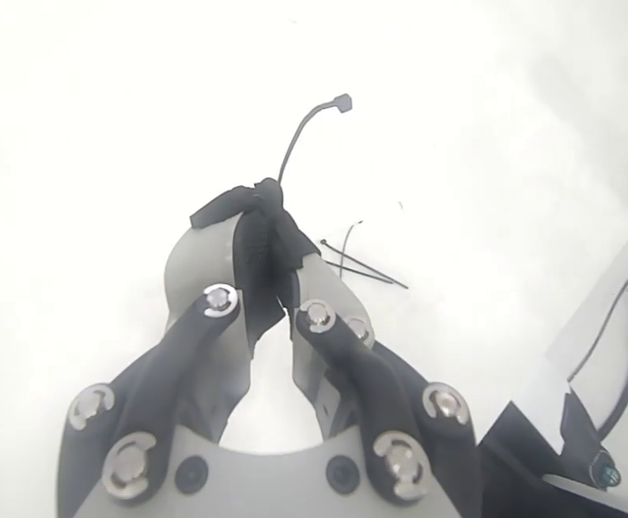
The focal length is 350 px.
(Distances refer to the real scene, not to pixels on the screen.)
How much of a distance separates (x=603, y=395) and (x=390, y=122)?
1.409 metres

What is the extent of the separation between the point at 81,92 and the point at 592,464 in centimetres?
104.3

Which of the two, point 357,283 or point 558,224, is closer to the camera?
point 357,283

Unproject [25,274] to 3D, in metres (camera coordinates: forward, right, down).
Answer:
(0.254, -0.226, 0.011)

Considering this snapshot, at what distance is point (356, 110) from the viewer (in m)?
0.342

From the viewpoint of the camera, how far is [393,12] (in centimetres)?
35.8

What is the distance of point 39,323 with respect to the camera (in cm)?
25.7

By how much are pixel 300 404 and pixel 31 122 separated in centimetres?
32.6

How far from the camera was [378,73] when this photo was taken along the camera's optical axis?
0.350m

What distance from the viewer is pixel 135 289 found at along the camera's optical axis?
278mm

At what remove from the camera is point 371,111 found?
347 mm

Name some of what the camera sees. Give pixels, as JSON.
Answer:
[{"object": "zip tie", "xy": [291, 149]}]

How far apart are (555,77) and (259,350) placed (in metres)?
0.447

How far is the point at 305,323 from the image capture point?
0.092 metres

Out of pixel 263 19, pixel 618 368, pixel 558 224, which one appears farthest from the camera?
pixel 618 368

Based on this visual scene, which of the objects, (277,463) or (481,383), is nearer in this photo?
(277,463)

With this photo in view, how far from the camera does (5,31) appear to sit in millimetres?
248

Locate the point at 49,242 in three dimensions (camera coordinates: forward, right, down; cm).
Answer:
(25.9, -21.2, -1.4)
